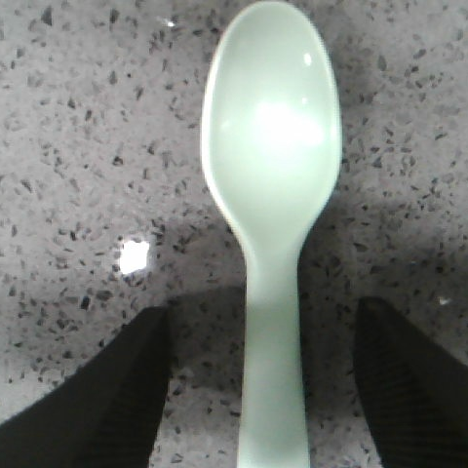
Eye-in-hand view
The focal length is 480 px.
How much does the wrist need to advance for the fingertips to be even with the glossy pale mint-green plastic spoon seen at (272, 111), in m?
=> 0.018
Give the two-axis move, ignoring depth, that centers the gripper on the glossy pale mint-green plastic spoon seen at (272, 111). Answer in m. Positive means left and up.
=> -0.003, +0.052
